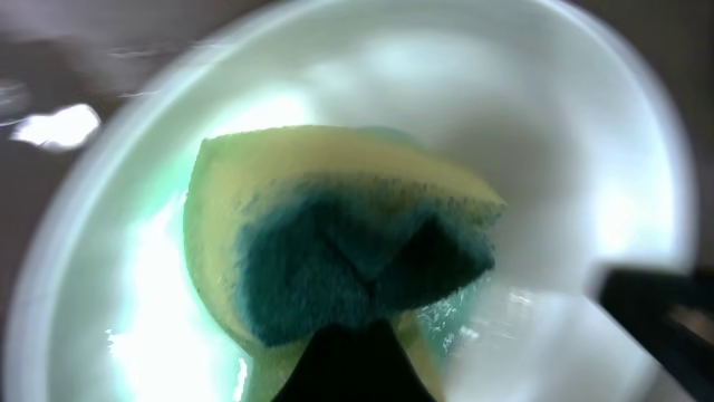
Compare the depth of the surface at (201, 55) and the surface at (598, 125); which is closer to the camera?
the surface at (201, 55)
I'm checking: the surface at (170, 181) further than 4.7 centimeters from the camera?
yes
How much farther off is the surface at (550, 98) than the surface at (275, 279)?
~2.7 centimeters
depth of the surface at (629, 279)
~12.2 centimeters
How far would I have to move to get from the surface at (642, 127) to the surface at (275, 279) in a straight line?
~14.9 centimeters
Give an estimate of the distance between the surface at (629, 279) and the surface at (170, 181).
~14.9 centimeters
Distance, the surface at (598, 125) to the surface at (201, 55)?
~13.7 centimeters
